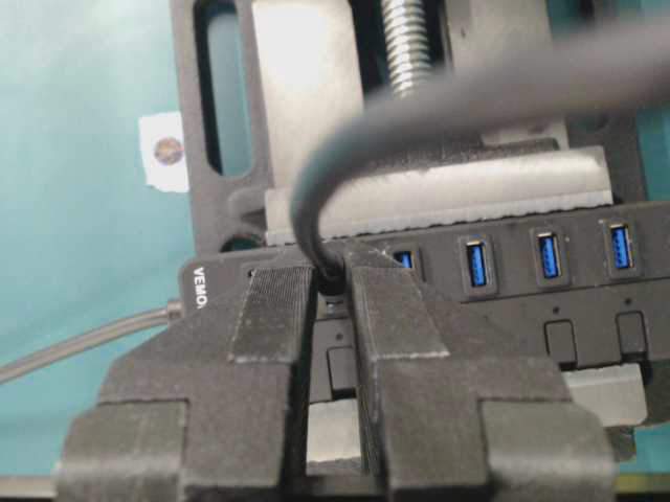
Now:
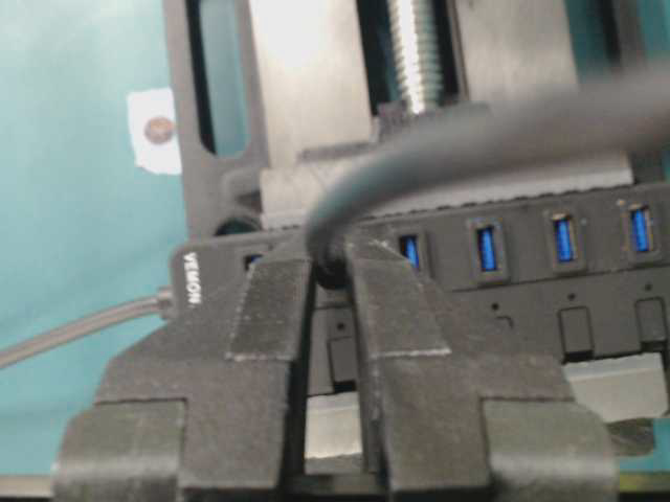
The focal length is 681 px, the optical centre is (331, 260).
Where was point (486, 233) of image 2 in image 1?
[476, 250]
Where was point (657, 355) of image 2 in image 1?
[637, 365]
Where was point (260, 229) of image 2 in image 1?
[264, 245]
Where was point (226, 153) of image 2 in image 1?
[232, 172]
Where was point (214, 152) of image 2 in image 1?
[220, 171]
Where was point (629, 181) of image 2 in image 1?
[610, 201]
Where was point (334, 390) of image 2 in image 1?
[333, 398]
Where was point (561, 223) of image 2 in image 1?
[547, 240]
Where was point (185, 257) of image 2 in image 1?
[194, 272]
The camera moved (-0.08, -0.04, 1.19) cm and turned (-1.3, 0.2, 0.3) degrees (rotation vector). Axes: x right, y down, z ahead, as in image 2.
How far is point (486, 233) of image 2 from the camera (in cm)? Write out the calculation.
Same point in image 1: (476, 250)
Lens distortion: small
With the camera's turn undone = (476, 250) rotated by (1.3, -0.2, -0.3) degrees = (474, 234)
Parallax in x = 474 − 486 = -12 px
Pixels from centre = 474 − 331 = 143 px
Depth = (focal length × move right − pixels from centre × move ahead) ÷ parallax = (681 × (-0.08) − 143 × 1.19) ÷ (-12) = (-54.48 − 170.17) ÷ (-12) = -224.65 ÷ (-12) = 18.7 cm
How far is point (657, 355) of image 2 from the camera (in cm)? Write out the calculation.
Same point in image 1: (637, 365)
Lens distortion: small
With the camera's turn undone = (637, 365) rotated by (1.3, -0.2, -0.3) degrees = (634, 347)
Parallax in x = 634 − 657 = -23 px
Pixels from centre = 634 − 331 = 303 px
Depth = (focal length × move right − pixels from centre × move ahead) ÷ parallax = (681 × (-0.08) − 303 × 1.19) ÷ (-23) = (-54.48 − 360.57) ÷ (-23) = -415.05 ÷ (-23) = 18.0 cm
